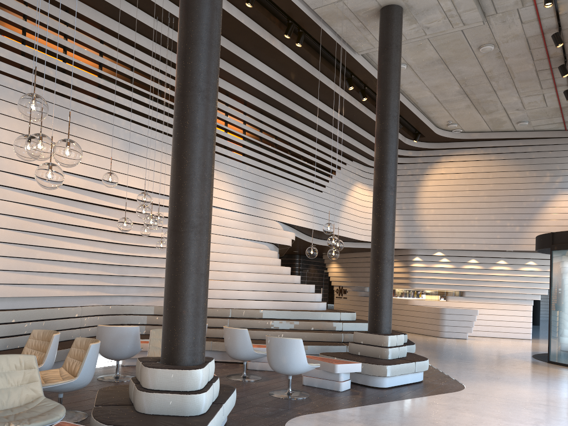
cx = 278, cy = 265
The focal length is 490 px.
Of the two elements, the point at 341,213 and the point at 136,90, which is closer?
the point at 136,90

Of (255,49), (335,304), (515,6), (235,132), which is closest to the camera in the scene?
(515,6)

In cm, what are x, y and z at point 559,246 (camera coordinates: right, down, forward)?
(587, -42, 1022)

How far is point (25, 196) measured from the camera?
21.5ft

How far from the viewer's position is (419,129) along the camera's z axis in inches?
543

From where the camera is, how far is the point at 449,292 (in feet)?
53.1

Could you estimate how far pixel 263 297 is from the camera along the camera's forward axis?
384 inches

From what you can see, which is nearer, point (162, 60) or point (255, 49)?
point (162, 60)

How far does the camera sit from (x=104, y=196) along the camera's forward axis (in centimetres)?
762

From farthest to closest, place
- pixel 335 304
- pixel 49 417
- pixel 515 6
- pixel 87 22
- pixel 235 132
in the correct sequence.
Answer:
pixel 335 304 → pixel 235 132 → pixel 515 6 → pixel 87 22 → pixel 49 417

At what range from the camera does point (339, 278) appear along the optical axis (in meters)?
19.4

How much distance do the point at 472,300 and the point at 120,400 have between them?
1391 centimetres

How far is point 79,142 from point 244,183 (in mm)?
3887

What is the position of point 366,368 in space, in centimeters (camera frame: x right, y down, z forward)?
(126, 146, 698)

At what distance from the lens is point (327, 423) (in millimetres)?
5059

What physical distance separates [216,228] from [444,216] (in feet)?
27.4

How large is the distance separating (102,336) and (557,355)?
894cm

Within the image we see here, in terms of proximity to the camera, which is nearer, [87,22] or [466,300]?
[87,22]

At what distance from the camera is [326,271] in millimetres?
20367

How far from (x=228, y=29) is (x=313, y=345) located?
5680 millimetres

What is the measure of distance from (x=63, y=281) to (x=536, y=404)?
22.6 feet

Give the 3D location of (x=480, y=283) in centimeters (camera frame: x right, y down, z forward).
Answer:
(645, 57, 1558)

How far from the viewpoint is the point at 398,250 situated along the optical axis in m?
16.0
